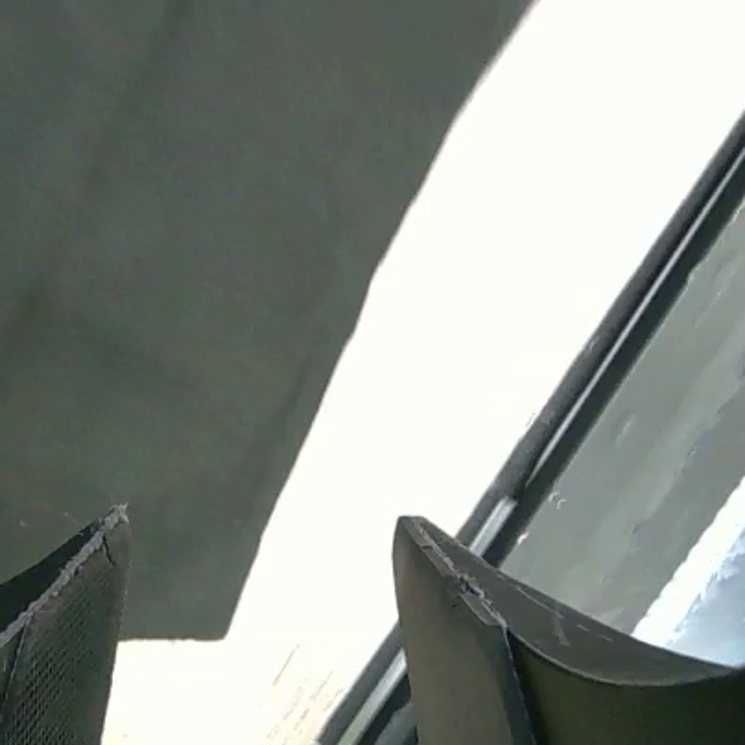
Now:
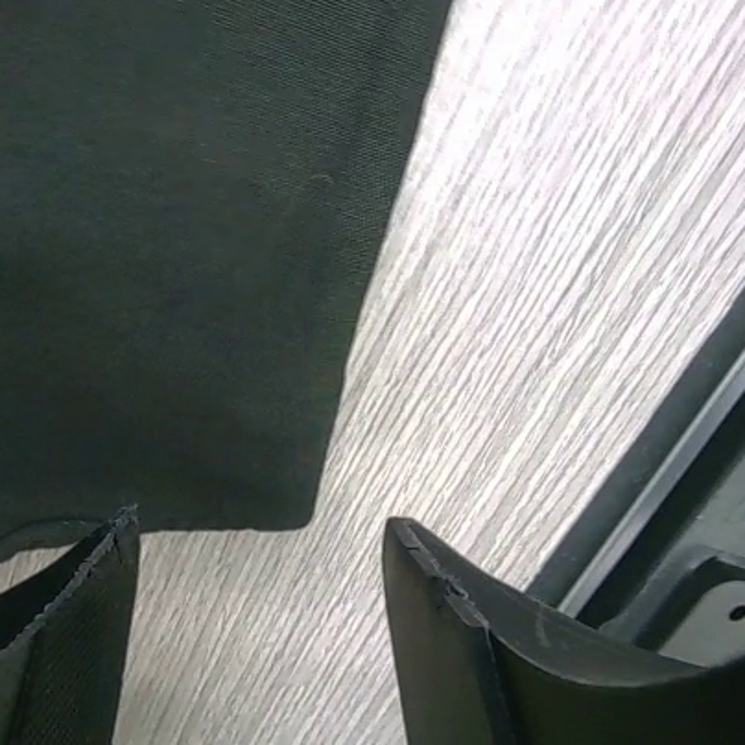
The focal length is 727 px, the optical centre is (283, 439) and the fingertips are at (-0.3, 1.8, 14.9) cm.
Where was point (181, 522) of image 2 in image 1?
[147, 631]
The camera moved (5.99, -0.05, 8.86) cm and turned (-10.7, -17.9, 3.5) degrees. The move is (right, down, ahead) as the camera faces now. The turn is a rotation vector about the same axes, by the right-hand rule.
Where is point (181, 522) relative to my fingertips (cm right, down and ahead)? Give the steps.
In image 1: (147, 631)
Lens distortion: small
Without the rotation = (147, 631) rotated by (10.7, 17.9, -3.5) degrees = (385, 490)
Shift in x = 385 - 181 = 204 px
Pixels from centre = 385 - 283 = 102 px
Depth = (focal length * move right - pixels from centre * move ahead) / shift = (727 * 5.99 - 102 * 8.86) / 204 = (4354.73 - 903.72) / 204 = 3451.01 / 204 = 16.9 cm
Right of the camera = (x - centre x) * depth / focal length = (181 - 283) * 16.9 / 727 = -2.4 cm
Down from the camera = (y - centre y) * depth / focal length = (522 - 439) * 16.9 / 727 = 1.9 cm
Offset = (right, down, depth) - fingertips = (-2.4, 1.9, 16.9) - (-0.3, 1.8, 14.9) = (-2.1, 0.1, 2.0) cm
If I closed now, would that point be between the fingertips? maybe
